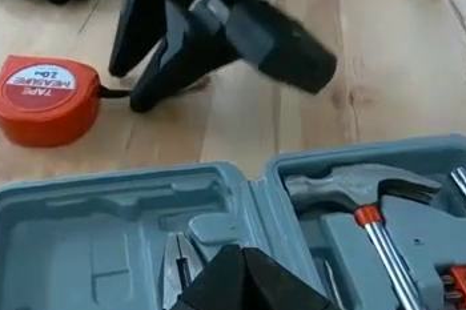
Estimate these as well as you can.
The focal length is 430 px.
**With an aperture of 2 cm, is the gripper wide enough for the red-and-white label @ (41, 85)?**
no

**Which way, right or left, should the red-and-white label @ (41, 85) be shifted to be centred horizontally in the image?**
right

